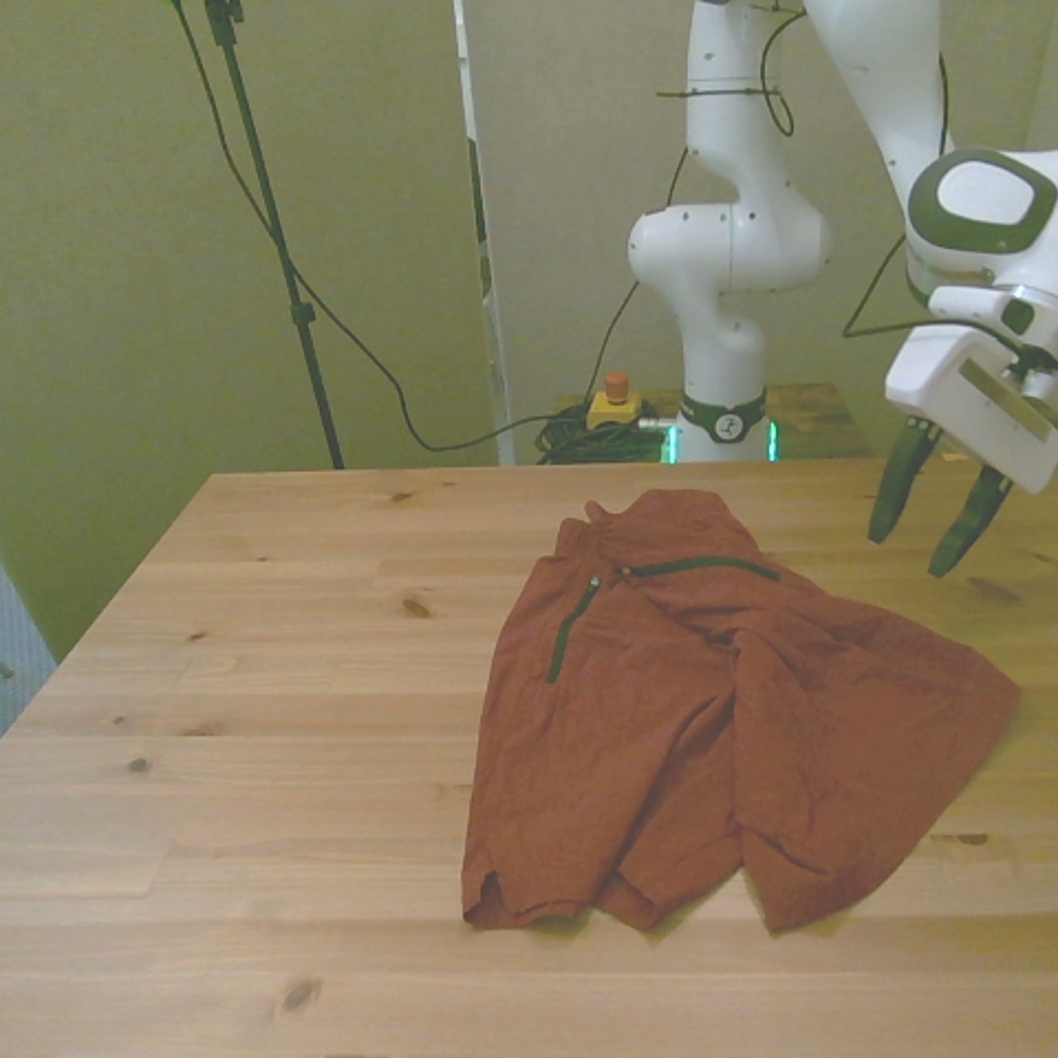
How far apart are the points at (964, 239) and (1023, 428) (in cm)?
15.9
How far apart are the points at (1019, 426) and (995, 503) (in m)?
0.068
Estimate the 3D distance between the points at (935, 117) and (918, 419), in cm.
33.0
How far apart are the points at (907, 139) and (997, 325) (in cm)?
27.1
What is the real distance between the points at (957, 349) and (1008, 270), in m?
0.107
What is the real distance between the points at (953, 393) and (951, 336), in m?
0.044
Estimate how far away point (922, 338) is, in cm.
65.1
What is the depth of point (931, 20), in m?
0.741
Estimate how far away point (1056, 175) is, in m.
0.663
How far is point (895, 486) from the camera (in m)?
0.675
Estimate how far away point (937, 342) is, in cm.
63.8
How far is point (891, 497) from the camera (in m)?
0.677
